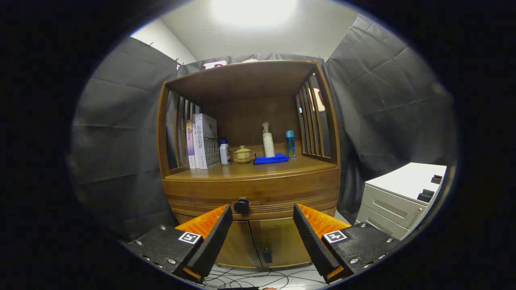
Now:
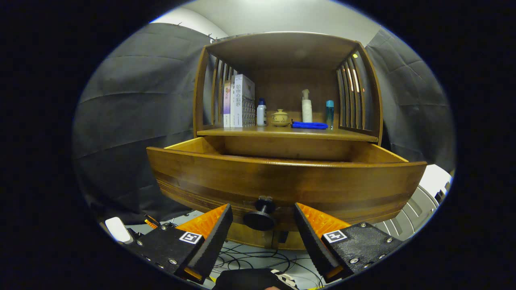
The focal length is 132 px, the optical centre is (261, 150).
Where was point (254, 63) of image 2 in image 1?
[214, 98]
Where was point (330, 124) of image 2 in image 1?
[292, 154]
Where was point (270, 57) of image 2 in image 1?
[229, 91]
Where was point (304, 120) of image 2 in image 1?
[267, 153]
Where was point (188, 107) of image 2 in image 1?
[155, 143]
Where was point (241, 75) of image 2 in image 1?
[201, 115]
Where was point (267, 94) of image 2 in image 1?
[229, 129]
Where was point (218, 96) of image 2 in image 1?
[181, 138]
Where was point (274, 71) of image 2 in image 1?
[234, 104]
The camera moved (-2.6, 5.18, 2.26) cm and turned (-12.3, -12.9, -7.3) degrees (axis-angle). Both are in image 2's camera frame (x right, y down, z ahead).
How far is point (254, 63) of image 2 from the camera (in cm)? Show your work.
Same point in image 1: (214, 98)
Lens distortion: too large to triangulate
Depth by eye ≈ 50.6 cm
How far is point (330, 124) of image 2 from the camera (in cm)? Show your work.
Same point in image 1: (292, 154)
Lens distortion: too large to triangulate
Depth by eye ≈ 50.8 cm
